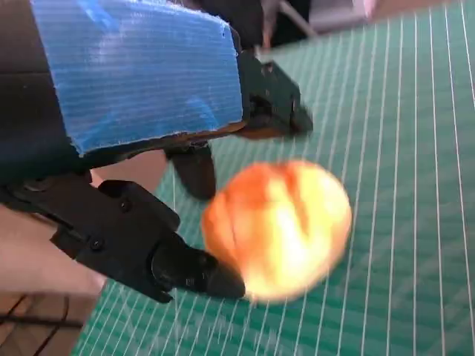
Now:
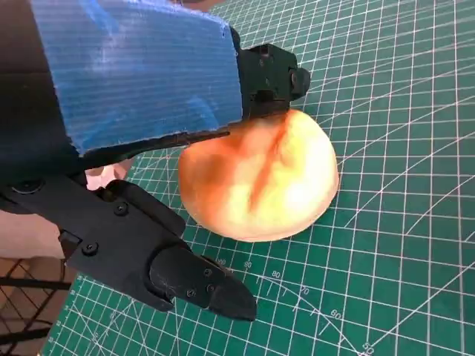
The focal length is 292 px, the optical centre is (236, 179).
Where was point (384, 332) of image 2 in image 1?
out of view
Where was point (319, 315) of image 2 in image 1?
out of view
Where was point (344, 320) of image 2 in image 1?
out of view
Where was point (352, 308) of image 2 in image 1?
out of view
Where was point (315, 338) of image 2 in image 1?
out of view
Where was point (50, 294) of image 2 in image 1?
[53, 330]
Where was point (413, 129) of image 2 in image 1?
[417, 194]
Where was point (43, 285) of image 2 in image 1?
[47, 320]
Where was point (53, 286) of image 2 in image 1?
[56, 322]
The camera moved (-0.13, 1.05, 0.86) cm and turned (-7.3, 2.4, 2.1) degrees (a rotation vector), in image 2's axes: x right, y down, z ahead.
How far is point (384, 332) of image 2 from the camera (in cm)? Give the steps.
Same point in image 1: out of view, so can't triangulate
Depth ≈ 10.9 cm
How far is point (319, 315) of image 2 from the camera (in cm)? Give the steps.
Same point in image 1: out of view, so can't triangulate
Depth ≈ 12.2 cm
